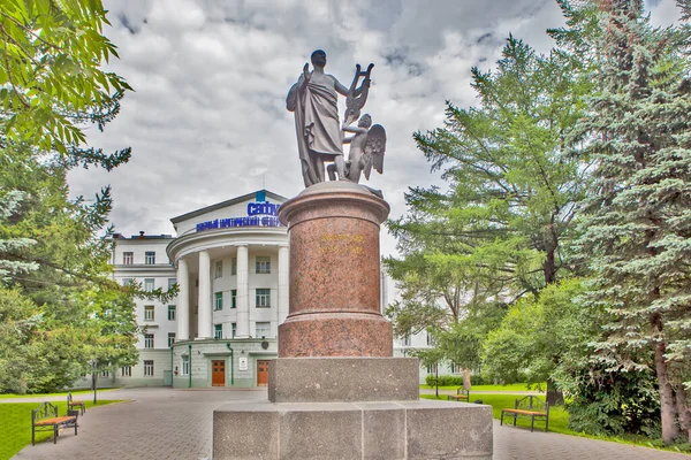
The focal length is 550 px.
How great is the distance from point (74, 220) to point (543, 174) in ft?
50.6

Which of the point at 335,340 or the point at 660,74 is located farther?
the point at 660,74

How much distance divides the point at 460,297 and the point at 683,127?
86.0 feet

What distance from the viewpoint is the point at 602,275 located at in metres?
11.9

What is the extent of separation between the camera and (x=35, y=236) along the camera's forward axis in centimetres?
1681

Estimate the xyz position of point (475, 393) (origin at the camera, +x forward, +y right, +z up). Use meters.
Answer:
(28.98, 6.78, -8.59)

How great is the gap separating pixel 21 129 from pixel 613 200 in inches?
430

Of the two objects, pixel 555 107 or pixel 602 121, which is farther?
pixel 555 107

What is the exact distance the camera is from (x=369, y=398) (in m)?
6.51

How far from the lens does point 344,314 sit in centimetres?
728

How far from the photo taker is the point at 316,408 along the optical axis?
5.73 metres

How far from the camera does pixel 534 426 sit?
14867mm

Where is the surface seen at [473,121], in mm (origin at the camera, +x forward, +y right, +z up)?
(20422, 4733, 4012)

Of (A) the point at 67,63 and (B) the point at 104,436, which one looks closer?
(A) the point at 67,63

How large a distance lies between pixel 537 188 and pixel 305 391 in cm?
1430

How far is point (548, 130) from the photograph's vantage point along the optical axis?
18.5m

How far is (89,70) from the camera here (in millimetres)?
3613

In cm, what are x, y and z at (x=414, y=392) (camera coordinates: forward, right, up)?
(671, 83, -198)

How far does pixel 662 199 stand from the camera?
11141 mm

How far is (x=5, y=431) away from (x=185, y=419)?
5.05 meters

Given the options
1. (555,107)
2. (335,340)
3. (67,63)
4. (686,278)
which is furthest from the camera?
(555,107)

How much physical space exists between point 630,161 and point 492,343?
677cm

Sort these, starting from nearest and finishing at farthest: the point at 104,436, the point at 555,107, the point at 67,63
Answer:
the point at 67,63, the point at 104,436, the point at 555,107
